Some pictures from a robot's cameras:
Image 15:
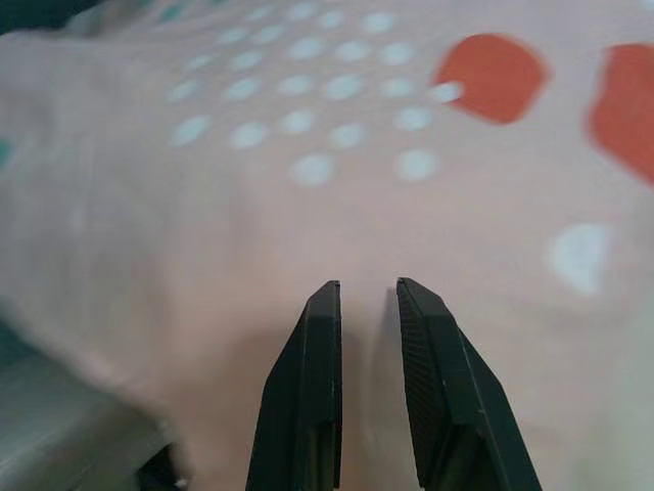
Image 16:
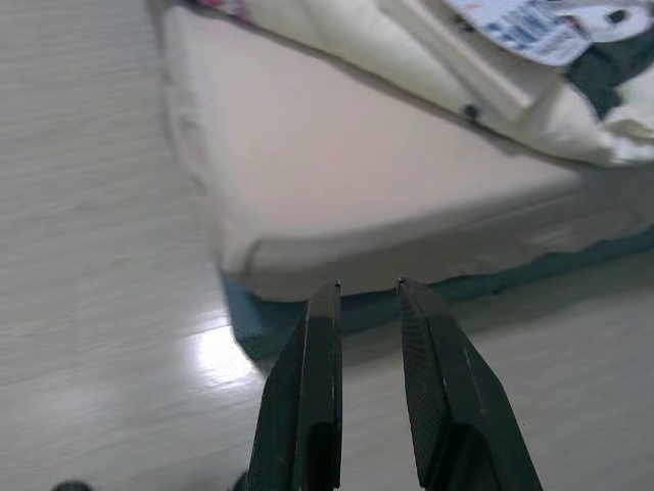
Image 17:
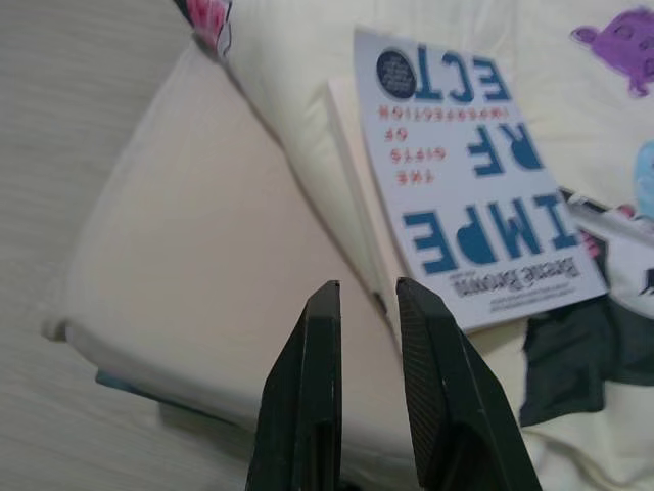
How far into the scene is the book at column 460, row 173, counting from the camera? 0.271 meters
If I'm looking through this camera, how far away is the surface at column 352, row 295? 0.318 meters
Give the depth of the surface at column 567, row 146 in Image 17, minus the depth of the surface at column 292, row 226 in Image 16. -0.101 meters
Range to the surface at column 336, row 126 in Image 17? 0.295 meters
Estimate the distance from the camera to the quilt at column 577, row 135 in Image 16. 0.415 meters
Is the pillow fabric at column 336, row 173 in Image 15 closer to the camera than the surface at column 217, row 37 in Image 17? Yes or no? yes
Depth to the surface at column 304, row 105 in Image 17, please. 0.315 meters
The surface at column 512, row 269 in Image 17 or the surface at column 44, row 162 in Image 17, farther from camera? the surface at column 44, row 162 in Image 17
